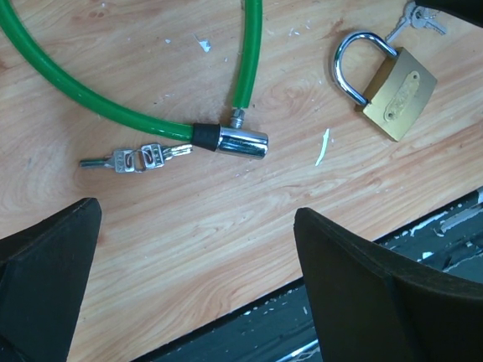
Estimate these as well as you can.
Q1. Would the fingertips overshoot the level of the tiny silvery metal key seen at (130, 161) were the gripper moved 49 millimeters forward along its axis? Return JSON.
A1. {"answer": false}

Q2. Estimate from the photo: is the brass padlock seen at (392, 102) within 100 millimeters of the gripper's fingertips in a straight line? Return JSON.
A2. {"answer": false}

Q3. In the photo, does the brass padlock seen at (392, 102) lie right or left of the tiny silvery metal key seen at (130, 161)? Return JSON.
A3. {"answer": "right"}

Q4. Which direction in the image, down or up, should the tiny silvery metal key seen at (130, 161) be moved toward the brass padlock seen at (392, 102)? Return JSON.
A4. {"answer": "up"}

